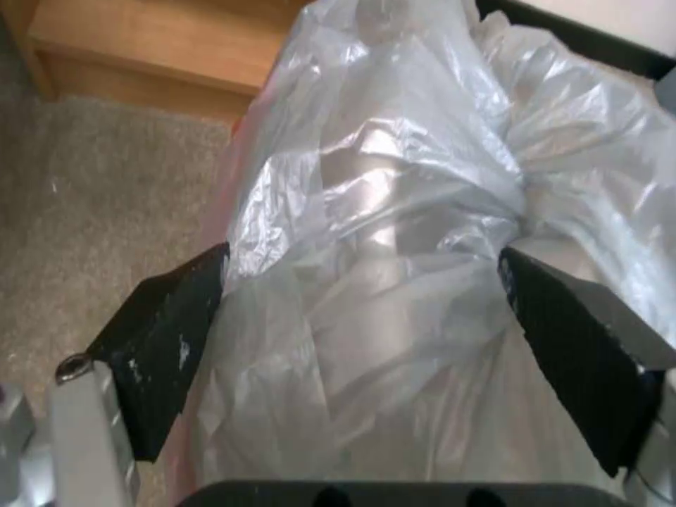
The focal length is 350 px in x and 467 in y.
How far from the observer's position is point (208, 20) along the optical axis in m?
0.42

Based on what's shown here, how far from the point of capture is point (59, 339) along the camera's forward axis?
330 millimetres

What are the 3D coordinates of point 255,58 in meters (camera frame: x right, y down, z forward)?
(-0.103, -0.179, 0.426)

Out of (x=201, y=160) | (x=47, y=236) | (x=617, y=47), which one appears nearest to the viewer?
(x=47, y=236)

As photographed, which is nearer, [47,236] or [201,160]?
[47,236]

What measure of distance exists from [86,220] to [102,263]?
0.04m

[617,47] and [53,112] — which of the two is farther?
[617,47]

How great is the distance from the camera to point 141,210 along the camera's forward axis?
391 mm

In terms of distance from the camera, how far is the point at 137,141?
415 mm

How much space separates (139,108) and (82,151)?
0.07 m

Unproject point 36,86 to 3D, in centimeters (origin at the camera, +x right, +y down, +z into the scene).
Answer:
(-35.4, -14.4, 40.0)

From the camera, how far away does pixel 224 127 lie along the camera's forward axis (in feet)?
1.50

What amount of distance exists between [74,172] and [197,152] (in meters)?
0.13

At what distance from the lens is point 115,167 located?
397 millimetres

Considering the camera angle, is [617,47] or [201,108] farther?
[617,47]

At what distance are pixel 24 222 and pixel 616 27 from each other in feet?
3.53

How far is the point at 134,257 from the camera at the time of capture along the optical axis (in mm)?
374

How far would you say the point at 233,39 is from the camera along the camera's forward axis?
425 mm

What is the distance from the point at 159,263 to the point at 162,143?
0.393 feet

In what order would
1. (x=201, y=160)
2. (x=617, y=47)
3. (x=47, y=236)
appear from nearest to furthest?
(x=47, y=236) < (x=201, y=160) < (x=617, y=47)

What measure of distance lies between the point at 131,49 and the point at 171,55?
0.133 ft

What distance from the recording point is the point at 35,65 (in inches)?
14.60

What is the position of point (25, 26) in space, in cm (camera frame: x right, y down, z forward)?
(-32.2, -17.3, 35.2)
